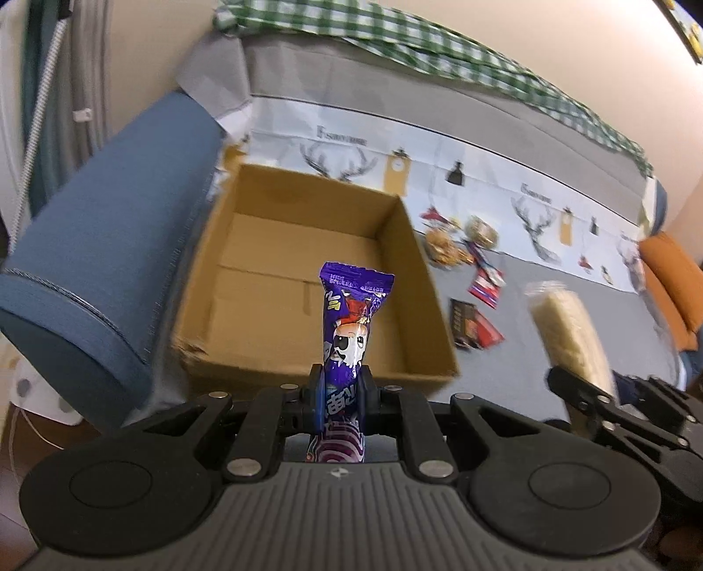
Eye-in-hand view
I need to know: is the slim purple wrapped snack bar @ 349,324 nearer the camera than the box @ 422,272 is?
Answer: yes
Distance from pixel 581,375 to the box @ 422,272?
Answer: approx. 266mm
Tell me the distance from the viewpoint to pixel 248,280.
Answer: approx. 425mm
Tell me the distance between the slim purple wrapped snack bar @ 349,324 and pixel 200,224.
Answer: approx. 429mm
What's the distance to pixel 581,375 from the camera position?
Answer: approx. 154mm
